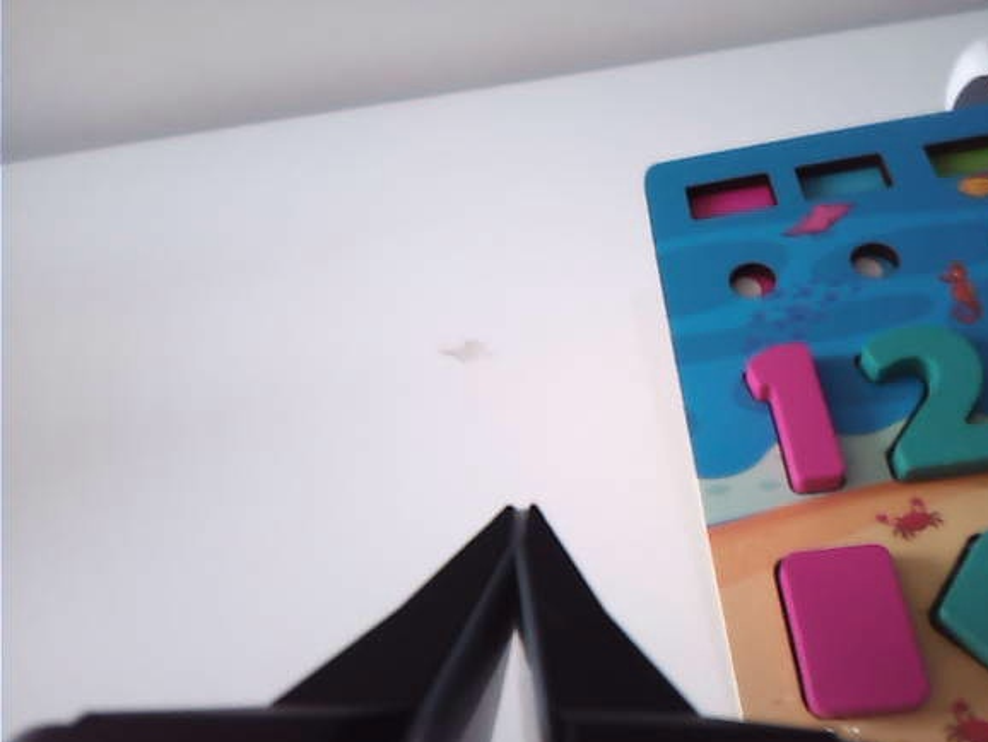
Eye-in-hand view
**What's the minimum gripper opening that fits around the pink block seen at column 852, row 633 in cm? Just the number.**
2.6

**Give me the range from the camera to the pink block seen at column 852, row 633. [cm] Just the number.**
17.5

